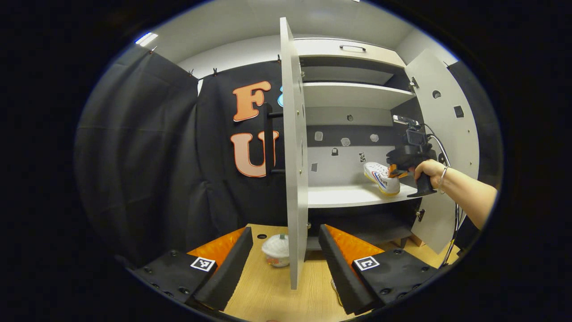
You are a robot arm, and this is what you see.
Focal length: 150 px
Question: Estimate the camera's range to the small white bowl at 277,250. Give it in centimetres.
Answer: 43.6

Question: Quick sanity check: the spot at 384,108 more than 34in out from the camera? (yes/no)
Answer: no

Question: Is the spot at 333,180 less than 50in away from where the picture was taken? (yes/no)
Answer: yes

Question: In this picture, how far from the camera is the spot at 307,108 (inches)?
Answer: 21.9

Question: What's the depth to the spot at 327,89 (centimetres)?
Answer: 39.7

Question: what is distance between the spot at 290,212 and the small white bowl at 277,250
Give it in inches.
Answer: 15.4

